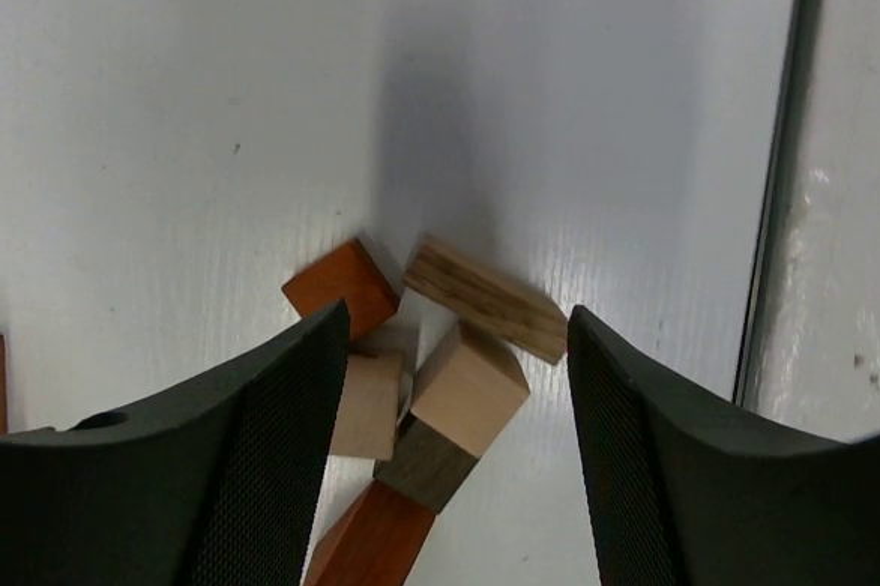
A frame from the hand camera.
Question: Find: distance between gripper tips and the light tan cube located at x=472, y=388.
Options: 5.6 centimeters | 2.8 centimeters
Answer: 5.6 centimeters

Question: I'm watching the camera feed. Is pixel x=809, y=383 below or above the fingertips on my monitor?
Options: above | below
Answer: below

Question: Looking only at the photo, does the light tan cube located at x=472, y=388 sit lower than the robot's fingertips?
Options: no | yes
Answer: yes

